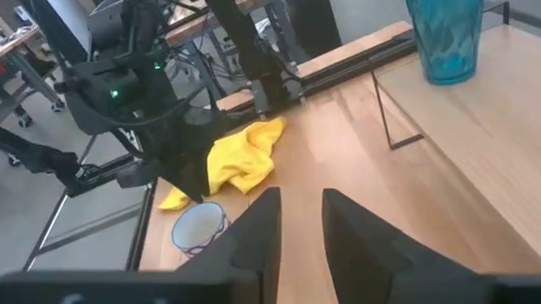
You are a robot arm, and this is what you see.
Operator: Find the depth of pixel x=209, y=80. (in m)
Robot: 2.158 m
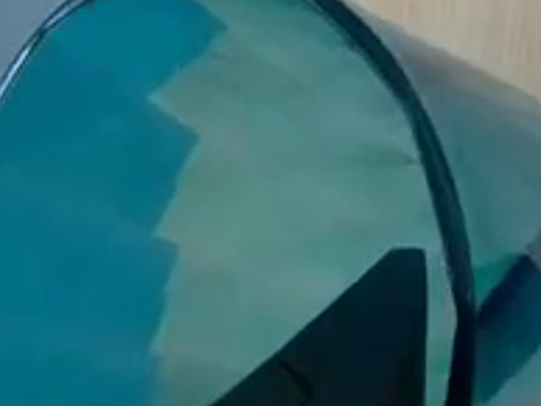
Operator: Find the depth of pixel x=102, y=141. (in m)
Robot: 0.137 m
